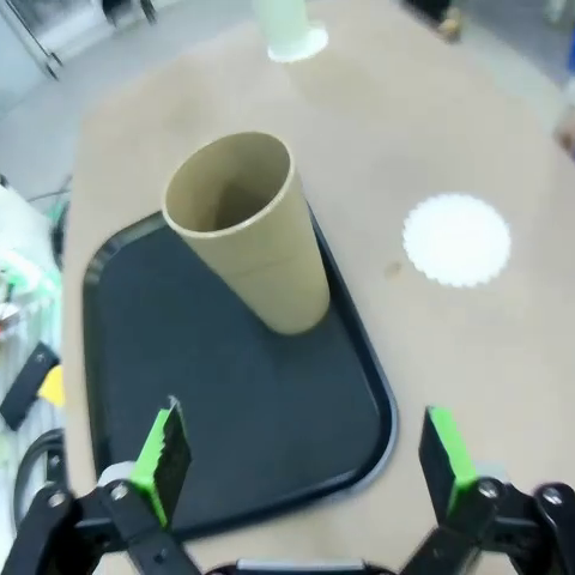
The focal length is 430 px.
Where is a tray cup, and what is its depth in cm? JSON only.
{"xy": [252, 228], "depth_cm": 22.8}
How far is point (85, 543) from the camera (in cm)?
8.7
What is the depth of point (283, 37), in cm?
56.3
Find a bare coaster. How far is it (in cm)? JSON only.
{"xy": [457, 240], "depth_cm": 37.3}
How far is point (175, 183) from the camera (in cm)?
26.0
